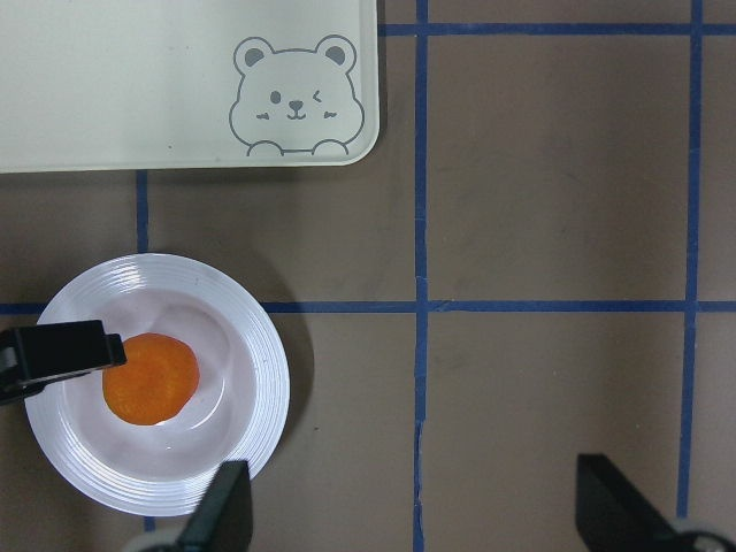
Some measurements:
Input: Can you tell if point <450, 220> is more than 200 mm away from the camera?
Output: Yes.
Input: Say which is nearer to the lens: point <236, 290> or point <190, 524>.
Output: That would be point <190, 524>.
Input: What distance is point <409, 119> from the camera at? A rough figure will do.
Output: It's 462 mm away.
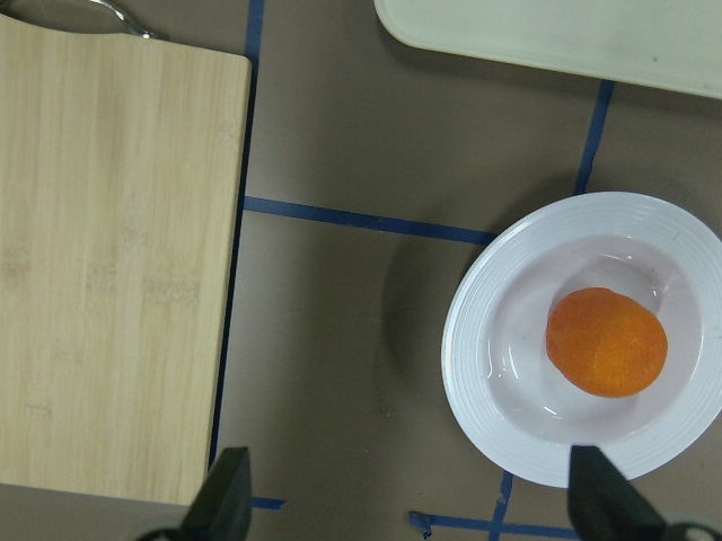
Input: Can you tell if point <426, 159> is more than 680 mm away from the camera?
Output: No.
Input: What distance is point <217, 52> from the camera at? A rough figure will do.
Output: It's 333 mm away.
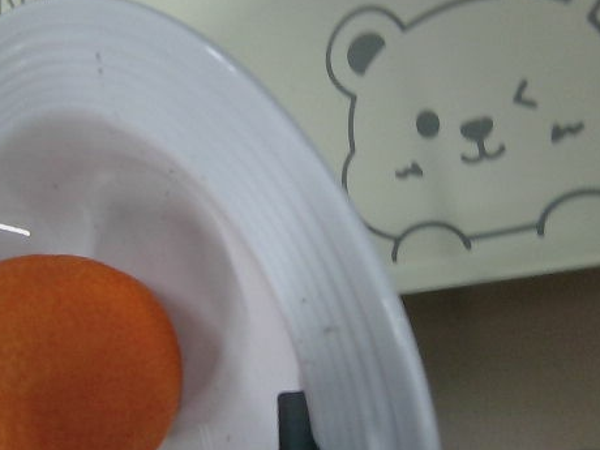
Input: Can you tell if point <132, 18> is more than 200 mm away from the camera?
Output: No.
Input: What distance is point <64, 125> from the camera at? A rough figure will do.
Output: It's 157 mm away.
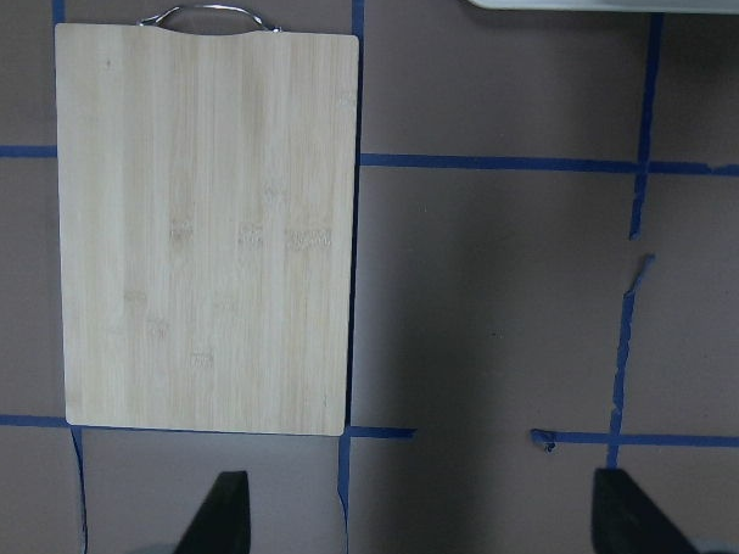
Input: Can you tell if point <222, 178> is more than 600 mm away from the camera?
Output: No.
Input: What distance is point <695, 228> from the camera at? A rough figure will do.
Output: It's 467 mm away.
